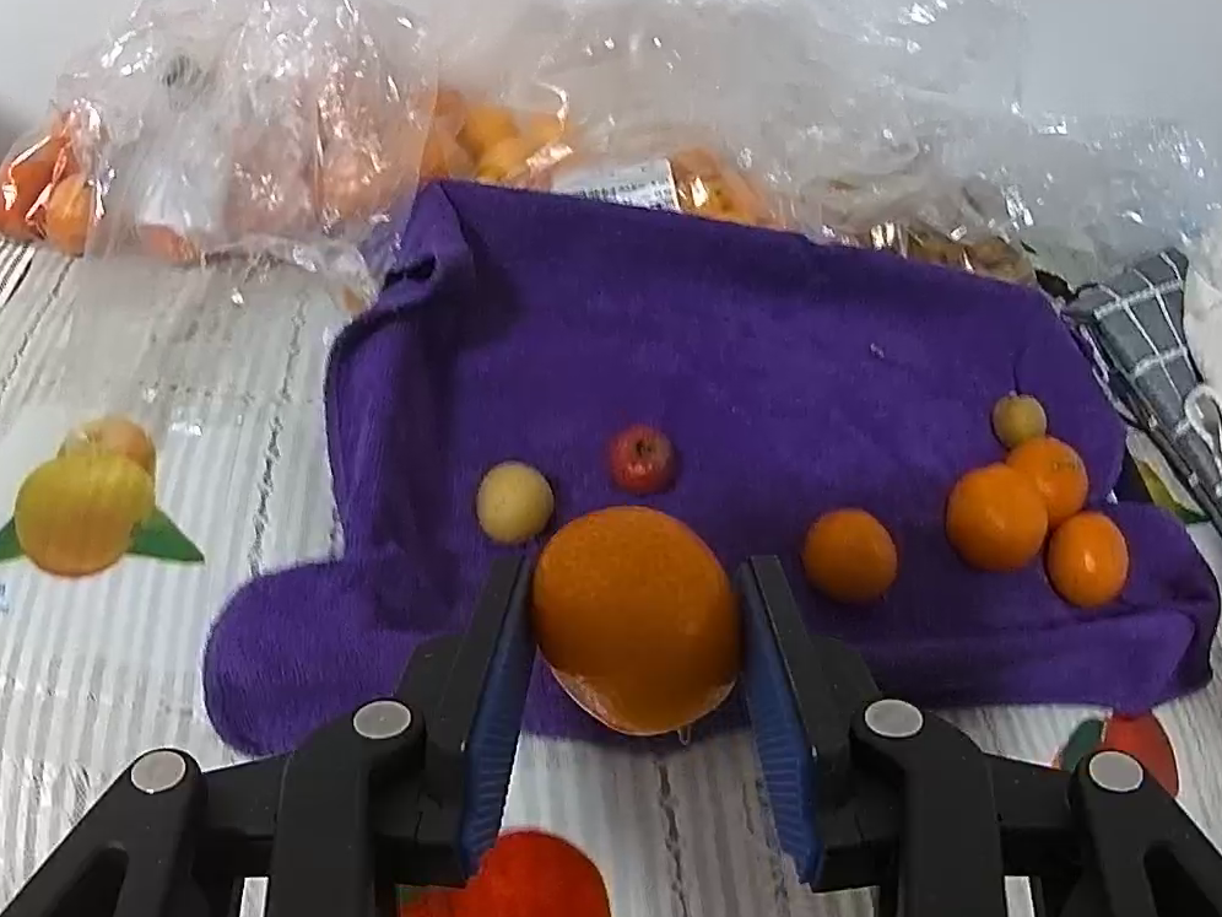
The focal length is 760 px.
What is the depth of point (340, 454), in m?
0.22
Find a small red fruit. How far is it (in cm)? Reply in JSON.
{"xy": [643, 454], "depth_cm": 25.4}
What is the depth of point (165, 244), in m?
0.27
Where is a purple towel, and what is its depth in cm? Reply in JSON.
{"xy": [806, 377], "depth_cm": 32.7}
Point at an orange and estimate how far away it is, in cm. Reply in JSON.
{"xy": [636, 620], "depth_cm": 10.5}
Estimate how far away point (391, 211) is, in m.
0.29
